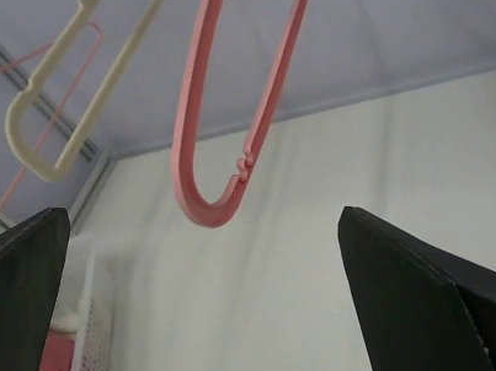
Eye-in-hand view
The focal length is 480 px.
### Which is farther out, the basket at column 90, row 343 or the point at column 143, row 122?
point at column 143, row 122

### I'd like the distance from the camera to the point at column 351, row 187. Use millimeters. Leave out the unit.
717

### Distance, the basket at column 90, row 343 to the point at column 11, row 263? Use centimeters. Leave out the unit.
60.0

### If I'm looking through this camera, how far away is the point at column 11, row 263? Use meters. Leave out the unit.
0.105

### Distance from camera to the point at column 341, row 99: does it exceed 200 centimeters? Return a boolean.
False

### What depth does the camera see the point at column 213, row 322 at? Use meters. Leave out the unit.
0.674

